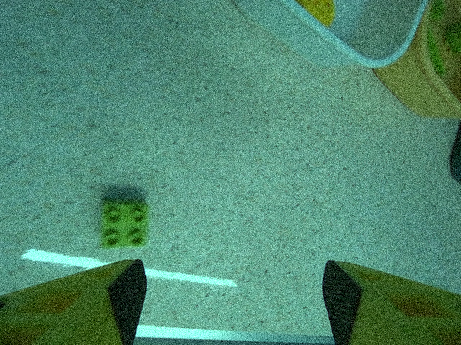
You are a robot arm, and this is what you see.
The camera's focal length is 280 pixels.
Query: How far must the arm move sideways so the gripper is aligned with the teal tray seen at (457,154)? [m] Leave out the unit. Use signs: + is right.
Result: 0.297
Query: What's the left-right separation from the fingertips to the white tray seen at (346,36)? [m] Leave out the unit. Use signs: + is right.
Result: 0.110
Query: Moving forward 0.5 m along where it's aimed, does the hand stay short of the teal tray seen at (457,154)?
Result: No
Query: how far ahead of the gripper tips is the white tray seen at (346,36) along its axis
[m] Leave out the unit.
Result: 0.242
